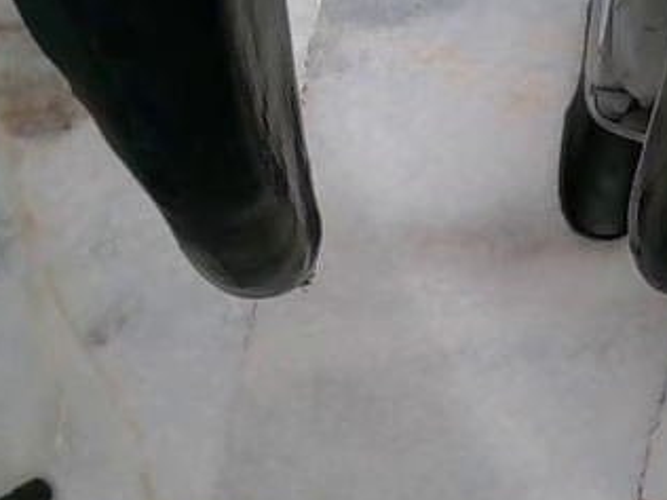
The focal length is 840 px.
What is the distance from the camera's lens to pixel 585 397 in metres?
0.59

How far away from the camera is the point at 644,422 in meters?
0.58

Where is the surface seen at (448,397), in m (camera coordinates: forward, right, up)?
(0.617, 0.086, -0.110)

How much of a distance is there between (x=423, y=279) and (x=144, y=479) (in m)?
0.27

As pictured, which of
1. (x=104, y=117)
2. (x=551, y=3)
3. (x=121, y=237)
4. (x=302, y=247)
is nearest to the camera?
(x=104, y=117)

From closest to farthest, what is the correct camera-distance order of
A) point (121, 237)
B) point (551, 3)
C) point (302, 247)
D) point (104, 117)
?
point (104, 117) < point (302, 247) < point (551, 3) < point (121, 237)

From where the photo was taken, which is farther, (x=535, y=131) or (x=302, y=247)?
(x=535, y=131)

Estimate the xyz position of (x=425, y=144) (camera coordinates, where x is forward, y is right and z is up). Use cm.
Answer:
(62.7, 6.9, 7.7)

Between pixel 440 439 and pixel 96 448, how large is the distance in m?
0.28

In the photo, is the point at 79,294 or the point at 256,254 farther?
the point at 79,294

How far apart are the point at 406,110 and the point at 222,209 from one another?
0.56m

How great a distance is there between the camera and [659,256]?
0.310ft

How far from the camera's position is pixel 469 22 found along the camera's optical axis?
62.1 cm

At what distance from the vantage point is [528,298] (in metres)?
0.60

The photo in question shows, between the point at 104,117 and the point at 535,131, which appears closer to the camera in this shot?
the point at 104,117

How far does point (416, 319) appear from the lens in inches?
24.64

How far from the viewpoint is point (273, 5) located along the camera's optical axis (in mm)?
77

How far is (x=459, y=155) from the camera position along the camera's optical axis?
620 mm

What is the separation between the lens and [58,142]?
715mm

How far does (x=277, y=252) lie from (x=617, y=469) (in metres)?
0.56

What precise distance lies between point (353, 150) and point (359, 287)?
0.335ft

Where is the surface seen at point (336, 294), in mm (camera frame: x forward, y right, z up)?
(644, 4, -34)

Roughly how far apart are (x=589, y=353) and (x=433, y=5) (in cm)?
27.9
